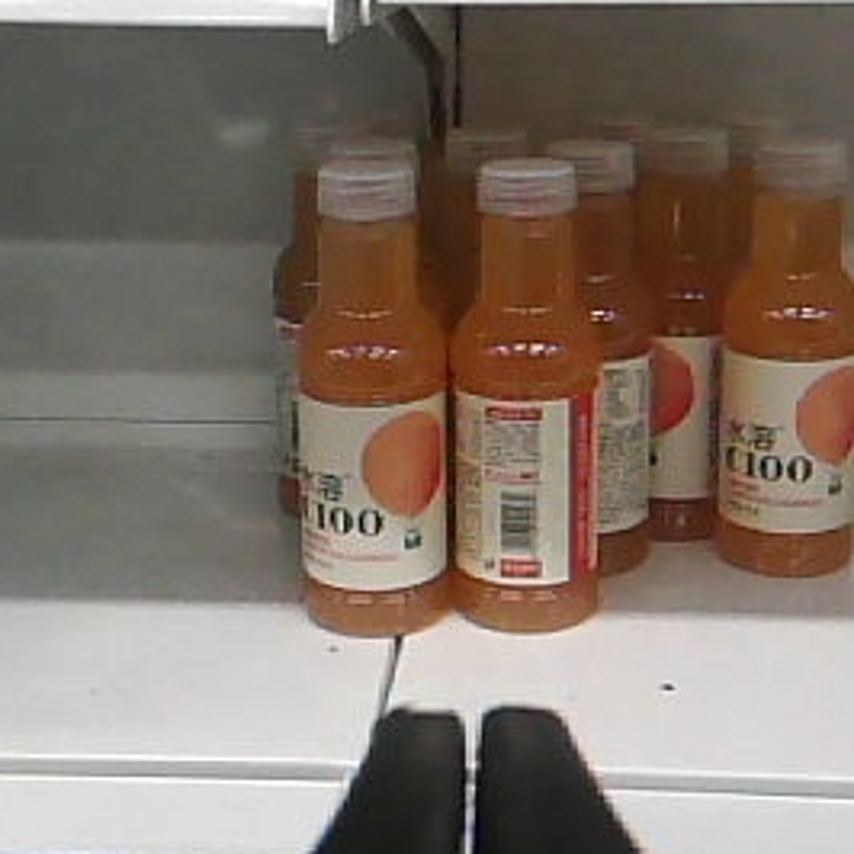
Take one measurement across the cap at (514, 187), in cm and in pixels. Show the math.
Physical size ≈ 3.8 cm
Edge pixels: (479, 187), (576, 187)
Size in pixels = 576 − 479 = 97 px
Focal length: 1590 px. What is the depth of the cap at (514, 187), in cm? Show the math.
Distance = focal length × physical size ÷ size in pixels = 1590 × 3.8 ÷ 97 = 62.3 cm
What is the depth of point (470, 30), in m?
0.826
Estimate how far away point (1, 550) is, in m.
0.766
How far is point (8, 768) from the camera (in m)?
0.581
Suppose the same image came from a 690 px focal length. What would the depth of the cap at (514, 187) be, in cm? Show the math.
Distance = focal length × physical size ÷ size in pixels = 690 × 3.8 ÷ 97 = 27.0 cm
